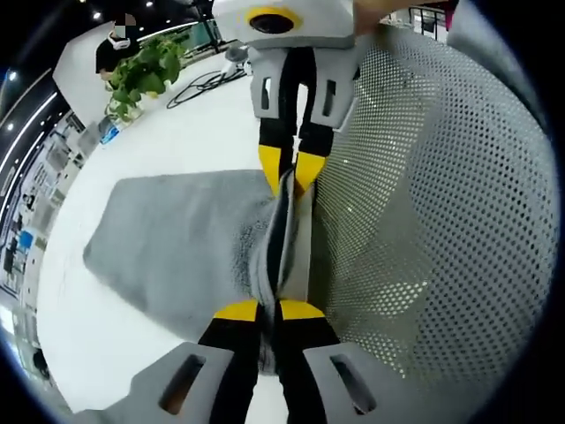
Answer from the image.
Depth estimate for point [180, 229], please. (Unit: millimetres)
175 millimetres
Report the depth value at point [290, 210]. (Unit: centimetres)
13.9 centimetres
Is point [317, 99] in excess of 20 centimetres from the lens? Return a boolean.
false
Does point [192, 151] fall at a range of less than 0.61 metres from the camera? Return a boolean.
true
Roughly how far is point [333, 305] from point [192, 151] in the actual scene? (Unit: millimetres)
303 millimetres
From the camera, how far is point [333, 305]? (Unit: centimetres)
13.7 centimetres
